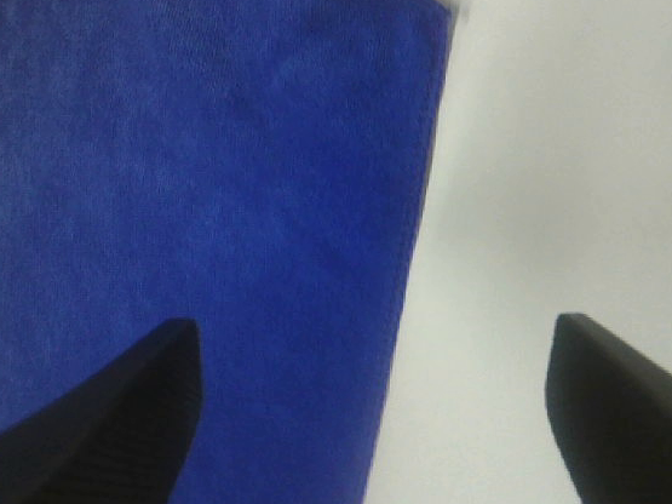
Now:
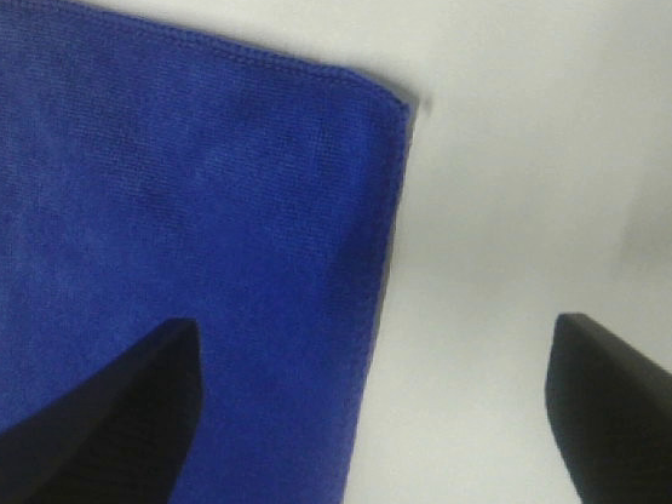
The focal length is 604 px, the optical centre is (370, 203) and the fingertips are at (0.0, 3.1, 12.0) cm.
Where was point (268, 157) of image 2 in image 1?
[333, 63]
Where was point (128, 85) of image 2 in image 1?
[218, 6]
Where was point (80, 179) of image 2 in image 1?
[178, 88]
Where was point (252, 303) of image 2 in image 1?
[319, 189]
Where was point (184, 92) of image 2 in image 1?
[264, 11]
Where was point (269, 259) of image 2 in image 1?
[335, 149]
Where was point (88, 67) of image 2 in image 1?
out of view
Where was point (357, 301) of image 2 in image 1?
[407, 180]
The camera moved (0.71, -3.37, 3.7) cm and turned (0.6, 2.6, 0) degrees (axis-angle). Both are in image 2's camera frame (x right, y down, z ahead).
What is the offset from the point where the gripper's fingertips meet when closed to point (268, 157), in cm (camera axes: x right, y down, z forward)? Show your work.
In image 1: (333, 63)
Lens distortion: small
Without the rotation = (333, 63) rotated by (-0.6, -2.6, 0) degrees = (306, 69)
Shift in y = 69 - 157 = -88 px
Pixels from centre = 69 - 203 = -134 px
Depth = (focal length * move down - pixels from centre * move ahead) / shift = (604 * (-3.37) - (-134) * 3.7) / (-88) = (-2035.48 - (-495.8)) / (-88) = -1539.68 / (-88) = 17.5 cm
Right of the camera = (x - centre x) * depth / focal length = (268 - 370) * 17.5 / 604 = -3.0 cm
Down from the camera = (y - centre y) * depth / focal length = (157 - 203) * 17.5 / 604 = -1.3 cm
From the fingertips = (right, down, depth) - fingertips = (-3.0, -1.3, 17.5) - (0.0, 3.1, 12.0) = (-3.0, -4.4, 5.5) cm
Between the fingers? no
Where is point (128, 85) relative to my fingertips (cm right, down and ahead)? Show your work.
In image 1: (218, 6)
Lens distortion: small
Without the rotation = (218, 6) rotated by (-0.6, -2.6, 0) degrees = (189, 11)
Shift in y = 11 - 85 = -74 px
Pixels from centre = 11 - 203 = -192 px
Depth = (focal length * move down - pixels from centre * move ahead) / shift = (604 * (-3.37) - (-192) * 3.7) / (-74) = (-2035.48 - (-710.4)) / (-74) = -1325.08 / (-74) = 17.9 cm
Right of the camera = (x - centre x) * depth / focal length = (128 - 370) * 17.9 / 604 = -7.2 cm
Down from the camera = (y - centre y) * depth / focal length = (85 - 203) * 17.9 / 604 = -3.5 cm
From the fingertips = (right, down, depth) - fingertips = (-7.2, -3.5, 17.9) - (0.0, 3.1, 12.0) = (-7.2, -6.6, 5.9) cm
Between the fingers? no
